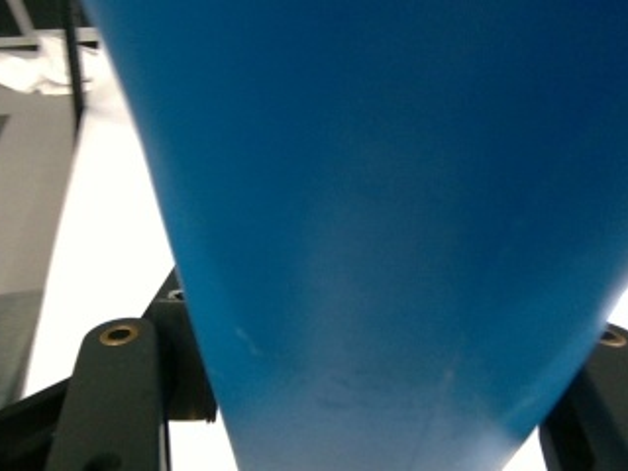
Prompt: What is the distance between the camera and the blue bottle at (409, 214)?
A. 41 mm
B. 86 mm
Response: A

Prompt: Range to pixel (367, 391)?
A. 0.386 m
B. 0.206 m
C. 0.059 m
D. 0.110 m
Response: C

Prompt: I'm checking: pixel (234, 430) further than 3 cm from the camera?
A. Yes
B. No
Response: A

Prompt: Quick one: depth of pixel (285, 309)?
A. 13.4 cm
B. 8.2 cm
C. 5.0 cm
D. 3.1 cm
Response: C

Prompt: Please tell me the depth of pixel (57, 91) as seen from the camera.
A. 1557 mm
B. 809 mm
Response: A

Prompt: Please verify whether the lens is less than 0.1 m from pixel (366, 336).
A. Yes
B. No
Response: A

